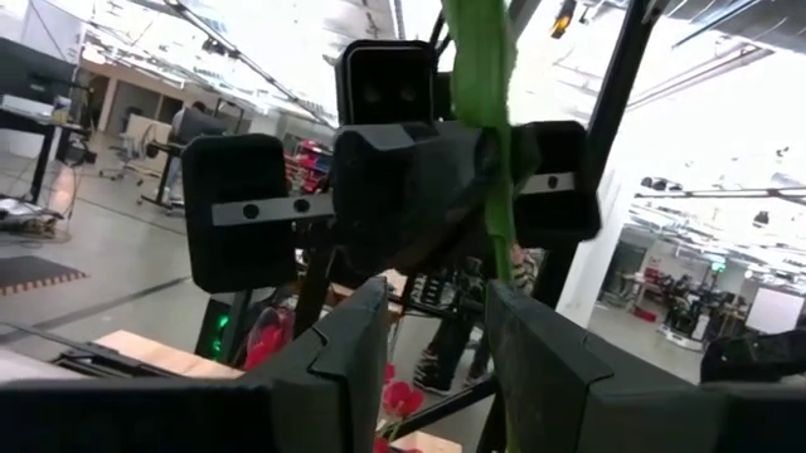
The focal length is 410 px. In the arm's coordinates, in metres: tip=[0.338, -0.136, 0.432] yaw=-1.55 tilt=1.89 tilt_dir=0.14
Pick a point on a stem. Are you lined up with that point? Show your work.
Stem: pixel (485, 113)
Going straight down, the gripper lands at: (443, 300)
Offset right in the image ~ -0.006 m, ignoring height (the point only appears right of the landing spot because of the viewpoint)
Offset up in the image ~ 0.005 m
Image right, in the arm's axes = (cos(yaw), sin(yaw)) = (cos(-1.55), sin(-1.55)) = (0.021, -1.000)
Image up, in the arm's axes = (-sin(yaw), cos(yaw)) = (1.000, 0.021)
Move = offset right * image right + offset up * image up = -0.006 * (0.021, -1.000) + 0.005 * (1.000, 0.021) = (0.005, 0.006) m
Target = tip + move = (0.338, -0.136) + (0.005, 0.006) = (0.343, -0.130) m
Length of the move = sqrt(0.005**2 + 0.006**2) = 0.008 m
Lined up (within 0.02 m)? 0.008 < 0.02, so yes
